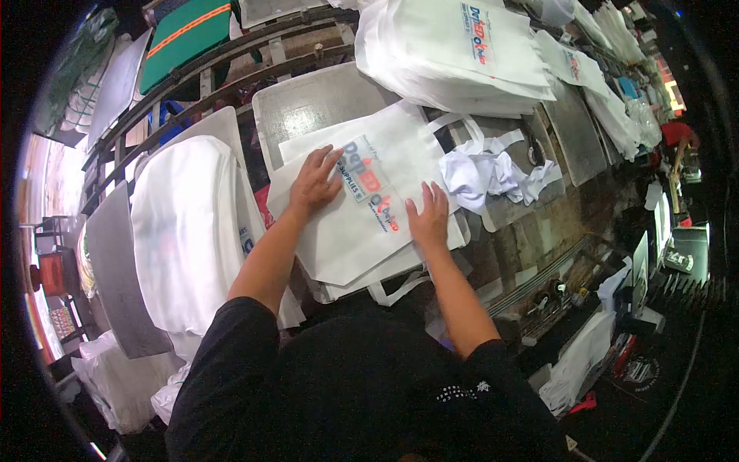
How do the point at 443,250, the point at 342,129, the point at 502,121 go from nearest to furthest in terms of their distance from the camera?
the point at 443,250, the point at 342,129, the point at 502,121

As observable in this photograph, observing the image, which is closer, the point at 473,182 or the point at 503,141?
the point at 473,182

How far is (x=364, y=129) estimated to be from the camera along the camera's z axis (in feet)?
1.651

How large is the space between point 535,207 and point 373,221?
0.495 meters

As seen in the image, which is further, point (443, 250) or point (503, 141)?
point (503, 141)

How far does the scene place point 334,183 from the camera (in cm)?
48.0

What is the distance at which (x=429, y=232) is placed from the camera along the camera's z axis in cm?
45.2

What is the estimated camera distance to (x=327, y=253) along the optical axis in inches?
19.27

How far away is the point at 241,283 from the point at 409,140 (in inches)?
17.83

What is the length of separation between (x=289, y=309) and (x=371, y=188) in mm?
322

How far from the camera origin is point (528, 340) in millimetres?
1459

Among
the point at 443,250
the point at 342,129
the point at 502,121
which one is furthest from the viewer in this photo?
the point at 502,121

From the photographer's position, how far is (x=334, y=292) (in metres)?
0.504

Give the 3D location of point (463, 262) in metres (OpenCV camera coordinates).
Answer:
(0.485, 0.209, 1.388)

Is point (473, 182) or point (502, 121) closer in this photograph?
point (473, 182)

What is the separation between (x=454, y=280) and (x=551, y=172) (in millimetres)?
559

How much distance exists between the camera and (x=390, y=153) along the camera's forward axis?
51.9cm

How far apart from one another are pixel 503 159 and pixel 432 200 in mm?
270

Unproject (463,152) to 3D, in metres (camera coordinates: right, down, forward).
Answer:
(0.199, -0.189, 0.547)

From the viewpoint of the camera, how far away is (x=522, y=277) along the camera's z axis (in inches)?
59.70

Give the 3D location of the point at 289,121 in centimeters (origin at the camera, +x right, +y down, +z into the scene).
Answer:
(-22.2, -25.1, 48.4)

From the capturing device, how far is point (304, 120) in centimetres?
49.1

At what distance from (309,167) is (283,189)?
0.270 ft
